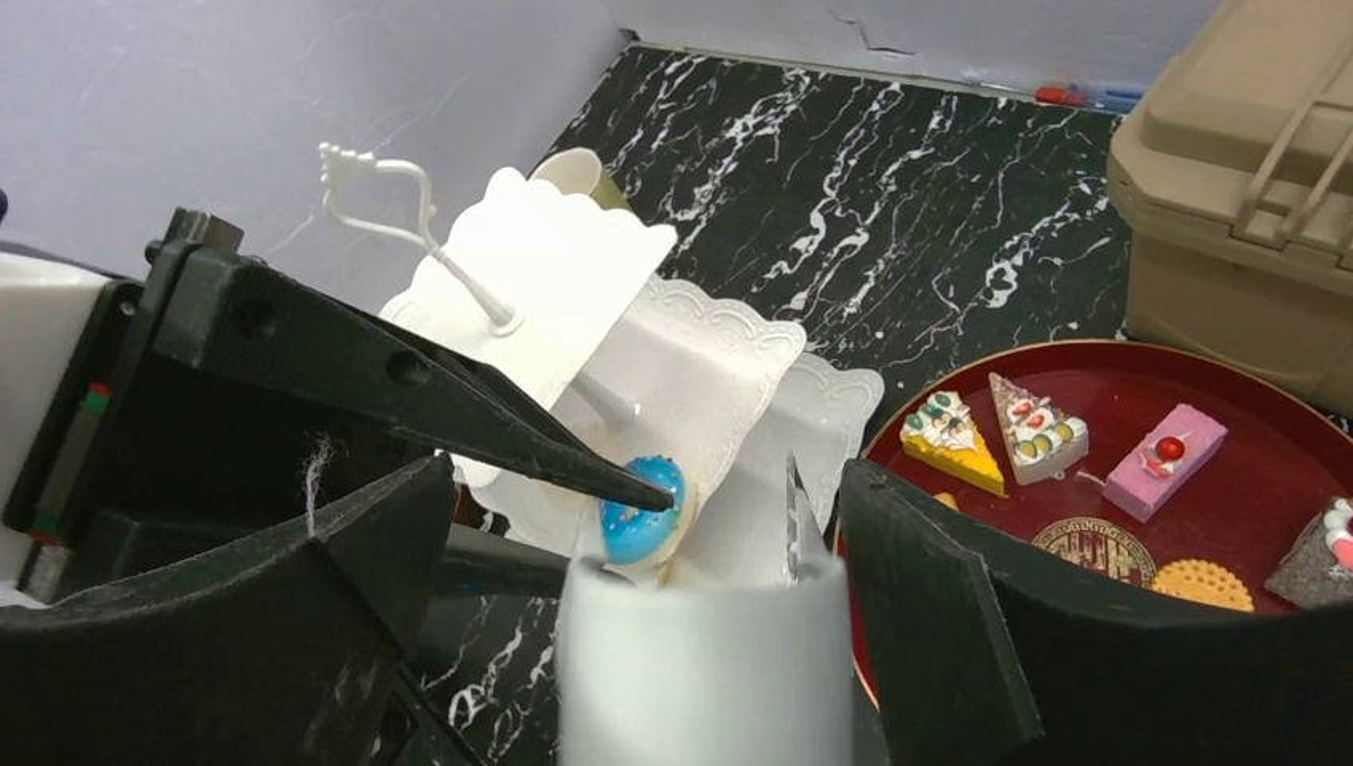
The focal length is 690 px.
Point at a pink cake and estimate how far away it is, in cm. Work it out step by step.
Pixel: (1181, 442)
Opposite edges: (1118, 506), (1207, 417)
Span in the image = √((1207 - 1118)² + (506 - 417)²) = 126 px
Real span ≈ 7.1 cm
Distance from the camera = focal length · real span / span in the image = 690 · 7.1 / 126 = 38.9 cm
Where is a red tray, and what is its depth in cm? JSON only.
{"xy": [1232, 517], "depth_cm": 40.0}
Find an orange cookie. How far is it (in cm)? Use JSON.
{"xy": [1195, 581], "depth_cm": 38.3}
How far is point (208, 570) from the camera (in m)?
0.084
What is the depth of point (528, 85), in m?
0.863
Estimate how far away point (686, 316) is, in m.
0.460
